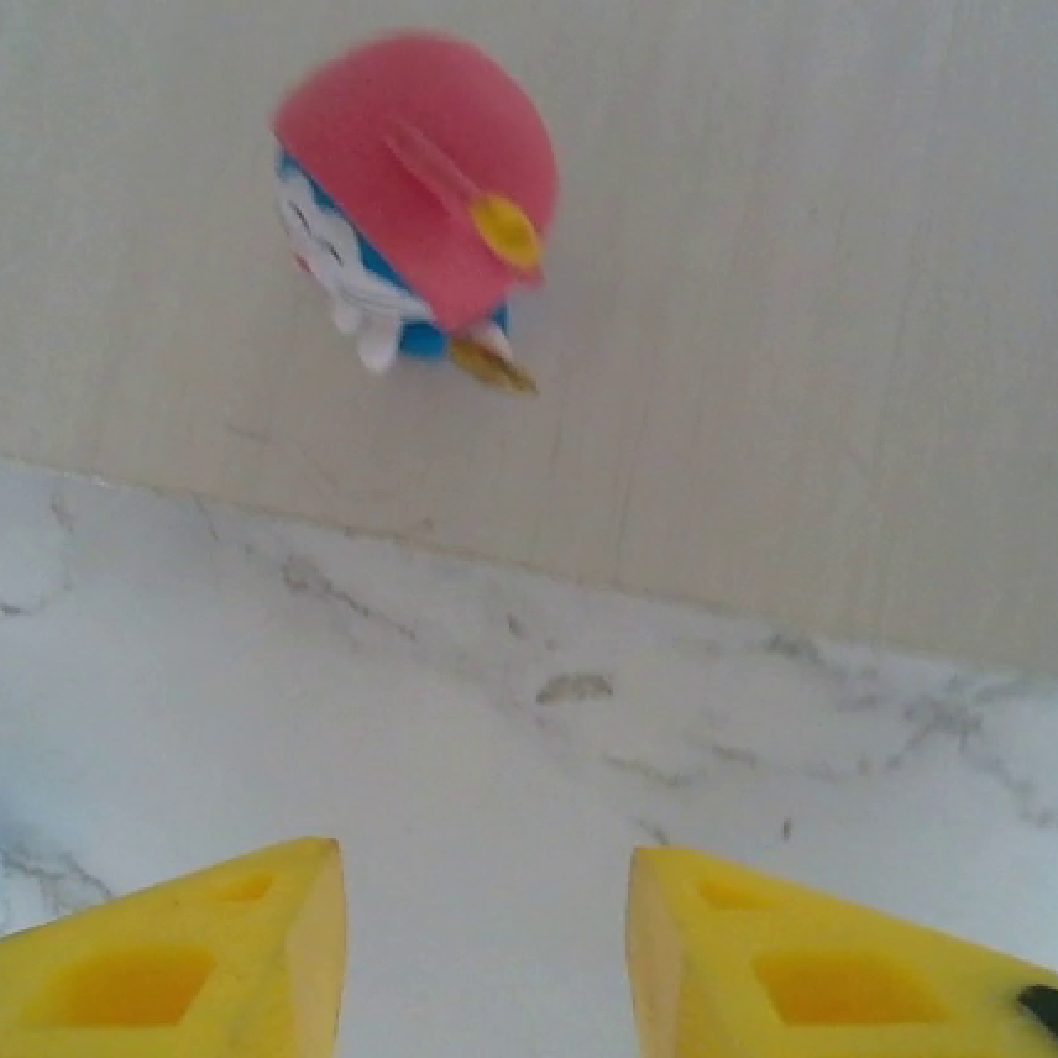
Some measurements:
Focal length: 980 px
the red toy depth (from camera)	9 cm.
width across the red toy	3 cm.
